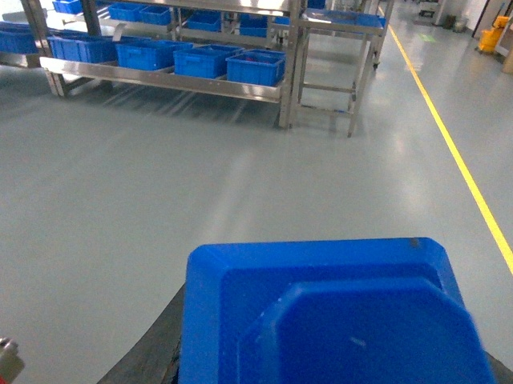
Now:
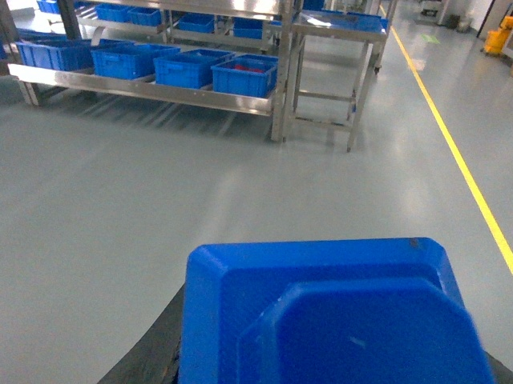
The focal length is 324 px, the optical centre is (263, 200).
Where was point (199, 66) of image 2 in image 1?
[215, 58]
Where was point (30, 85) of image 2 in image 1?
[57, 77]
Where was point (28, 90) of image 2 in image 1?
[55, 82]
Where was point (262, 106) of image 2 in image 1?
[271, 93]
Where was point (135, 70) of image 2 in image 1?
[156, 62]
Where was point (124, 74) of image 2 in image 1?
[146, 66]
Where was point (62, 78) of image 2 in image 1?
[88, 70]
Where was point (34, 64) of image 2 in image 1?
[64, 57]
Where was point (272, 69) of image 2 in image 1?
[280, 61]
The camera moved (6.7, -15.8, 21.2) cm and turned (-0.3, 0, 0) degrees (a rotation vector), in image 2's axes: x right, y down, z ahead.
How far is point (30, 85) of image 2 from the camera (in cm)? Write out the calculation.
Same point in image 1: (57, 77)
Lens distortion: small
Without the rotation = (57, 77) rotated by (0.3, 0, 0) degrees = (57, 75)
Parallax in x = 57 - 30 = 27 px
Pixels from centre = 57 - 263 = -206 px
Depth = (focal length · move right - pixels from centre · move ahead) / parallax = (324 · 6.7 - (-206) · 21.2) / 27 = (2170.8 - (-4367.2)) / 27 = 6538 / 27 = 242.1 cm
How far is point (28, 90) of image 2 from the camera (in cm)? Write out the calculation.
Same point in image 1: (55, 82)
Lens distortion: small
Without the rotation = (55, 82) rotated by (0.3, 0, 0) degrees = (55, 80)
Parallax in x = 55 - 28 = 27 px
Pixels from centre = 55 - 263 = -208 px
Depth = (focal length · move right - pixels from centre · move ahead) / parallax = (324 · 6.7 - (-208) · 21.2) / 27 = (2170.8 - (-4409.6)) / 27 = 6580.4 / 27 = 243.7 cm
